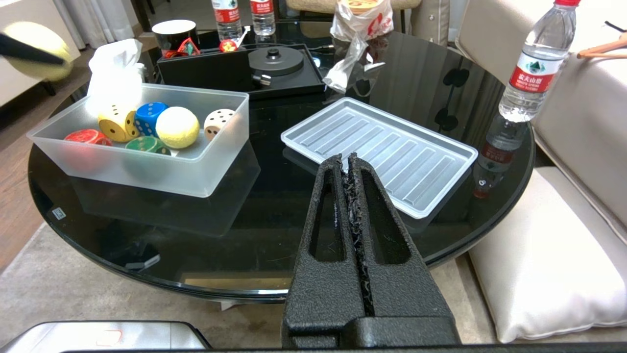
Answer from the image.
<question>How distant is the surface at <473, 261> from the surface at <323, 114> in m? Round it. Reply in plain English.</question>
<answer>They're about 0.53 meters apart.</answer>
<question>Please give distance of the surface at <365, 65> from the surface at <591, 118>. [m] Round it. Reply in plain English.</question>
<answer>Straight line: 0.58 meters.</answer>
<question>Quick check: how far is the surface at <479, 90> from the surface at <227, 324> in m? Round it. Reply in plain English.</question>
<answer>Estimated: 0.74 meters.</answer>
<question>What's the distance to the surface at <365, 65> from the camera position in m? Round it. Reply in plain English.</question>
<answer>Close to 0.73 meters.</answer>
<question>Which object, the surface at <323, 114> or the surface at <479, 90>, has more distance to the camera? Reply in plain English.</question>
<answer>The surface at <479, 90>, it's more distant.</answer>
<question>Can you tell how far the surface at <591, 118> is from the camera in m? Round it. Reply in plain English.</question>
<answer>It's about 0.79 meters away.</answer>
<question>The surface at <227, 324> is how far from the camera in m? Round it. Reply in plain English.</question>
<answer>The depth is 0.71 meters.</answer>
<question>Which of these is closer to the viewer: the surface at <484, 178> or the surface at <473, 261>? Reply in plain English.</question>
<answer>Looks like the surface at <484, 178>.</answer>
